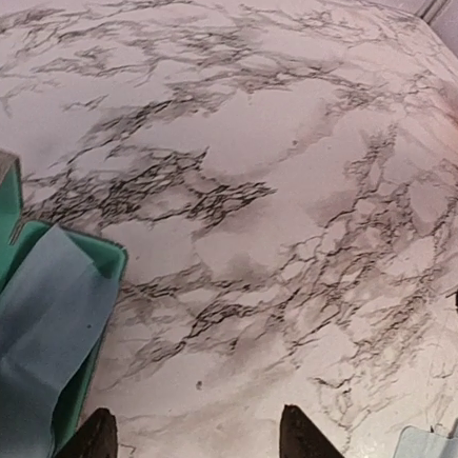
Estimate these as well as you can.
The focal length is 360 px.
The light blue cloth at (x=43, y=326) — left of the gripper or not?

Yes

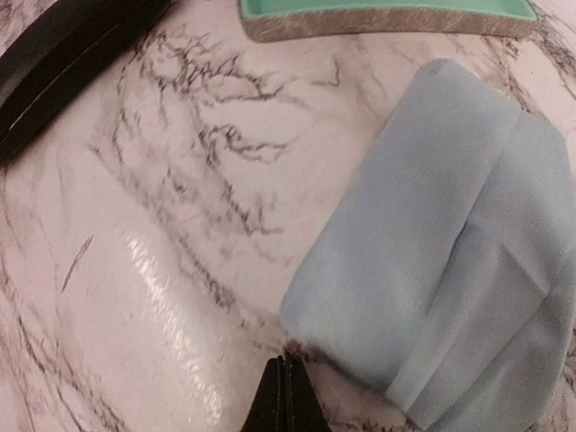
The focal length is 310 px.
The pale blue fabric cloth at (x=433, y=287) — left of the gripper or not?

No

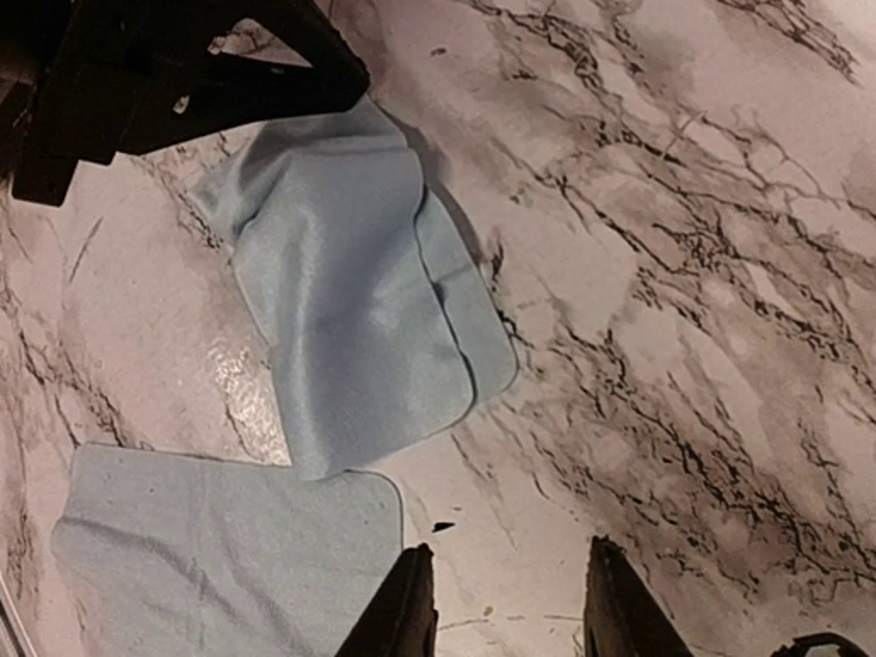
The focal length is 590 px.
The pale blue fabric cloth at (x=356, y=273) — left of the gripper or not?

Yes

